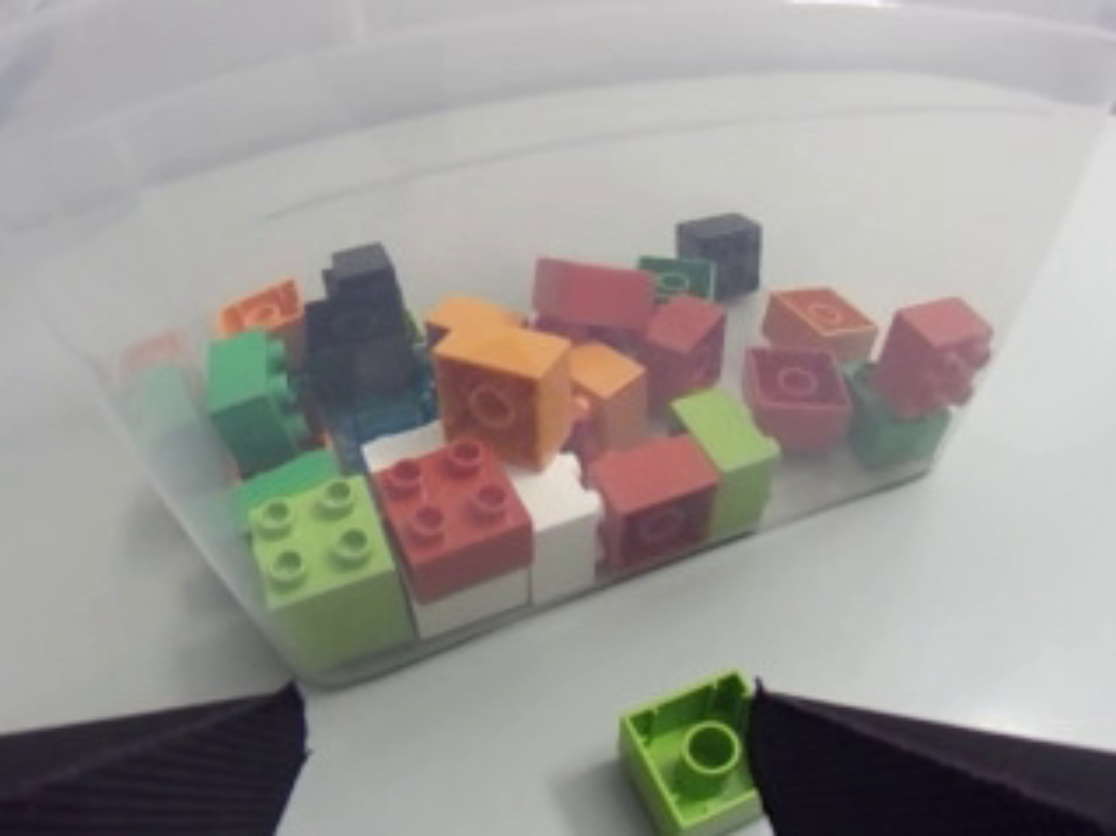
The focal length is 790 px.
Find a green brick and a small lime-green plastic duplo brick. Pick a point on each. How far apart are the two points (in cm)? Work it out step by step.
Green brick: pixel (334, 599), depth ≈ 18.0 cm
Small lime-green plastic duplo brick: pixel (683, 757), depth ≈ 16.6 cm
Gap across the image ≈ 8.6 cm
Depth gap = 18.0 - 16.6 = 1.4 cm
Distance = √(gap across the image² + depth gap²) = √(8.6² + 1.4²) = 8.7 cm
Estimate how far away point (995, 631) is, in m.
0.21
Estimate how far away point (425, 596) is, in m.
0.19
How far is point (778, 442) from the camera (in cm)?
20.1
